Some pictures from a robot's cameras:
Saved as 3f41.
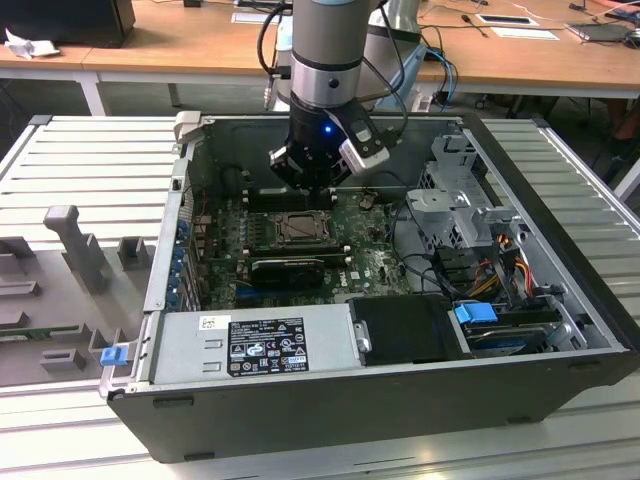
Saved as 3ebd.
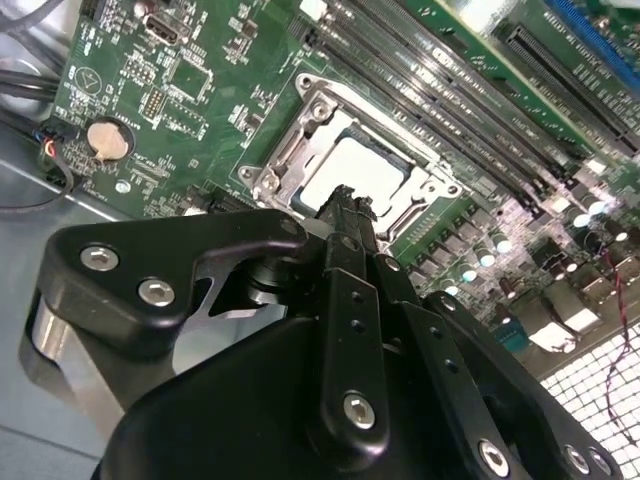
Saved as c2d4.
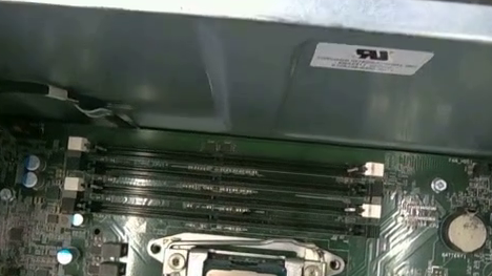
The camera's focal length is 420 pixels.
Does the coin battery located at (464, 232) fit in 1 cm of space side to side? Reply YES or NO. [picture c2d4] NO
